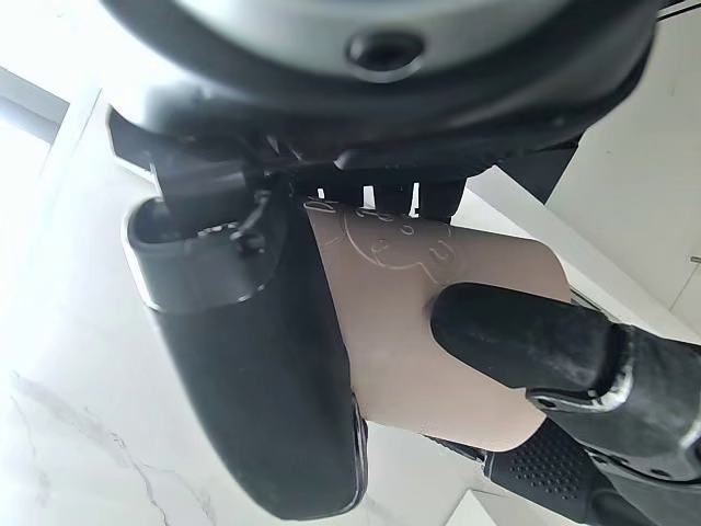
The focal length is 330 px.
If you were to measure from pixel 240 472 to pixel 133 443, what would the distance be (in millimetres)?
923

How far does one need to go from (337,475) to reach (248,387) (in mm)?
36

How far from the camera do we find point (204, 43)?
45 mm

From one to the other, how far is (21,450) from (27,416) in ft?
0.271

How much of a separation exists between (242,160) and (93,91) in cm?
87.3

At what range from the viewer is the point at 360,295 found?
0.295 ft

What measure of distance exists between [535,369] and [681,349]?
1.07 inches

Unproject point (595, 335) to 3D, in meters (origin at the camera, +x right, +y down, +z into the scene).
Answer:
(0.054, 0.013, 0.073)

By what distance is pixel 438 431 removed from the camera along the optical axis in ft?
0.351

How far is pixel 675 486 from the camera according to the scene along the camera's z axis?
0.075 m

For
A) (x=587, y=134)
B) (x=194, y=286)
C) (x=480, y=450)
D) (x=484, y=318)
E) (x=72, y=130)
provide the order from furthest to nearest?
(x=72, y=130)
(x=587, y=134)
(x=480, y=450)
(x=484, y=318)
(x=194, y=286)

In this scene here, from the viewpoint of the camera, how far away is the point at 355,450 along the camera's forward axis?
0.086 meters

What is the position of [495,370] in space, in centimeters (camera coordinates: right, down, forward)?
(3.8, 2.5, 8.6)

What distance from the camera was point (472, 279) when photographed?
97mm

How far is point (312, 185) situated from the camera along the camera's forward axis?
0.111 metres

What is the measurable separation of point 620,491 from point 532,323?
0.194 feet

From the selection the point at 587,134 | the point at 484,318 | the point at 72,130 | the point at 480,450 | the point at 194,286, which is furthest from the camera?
the point at 72,130

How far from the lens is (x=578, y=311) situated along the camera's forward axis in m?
0.079

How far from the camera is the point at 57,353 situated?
28.07 inches

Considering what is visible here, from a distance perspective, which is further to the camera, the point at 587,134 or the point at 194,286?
the point at 587,134

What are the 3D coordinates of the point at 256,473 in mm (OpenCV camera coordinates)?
(-22, 47, 78)

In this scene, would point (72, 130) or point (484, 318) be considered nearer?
point (484, 318)

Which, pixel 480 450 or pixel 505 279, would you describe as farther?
pixel 480 450
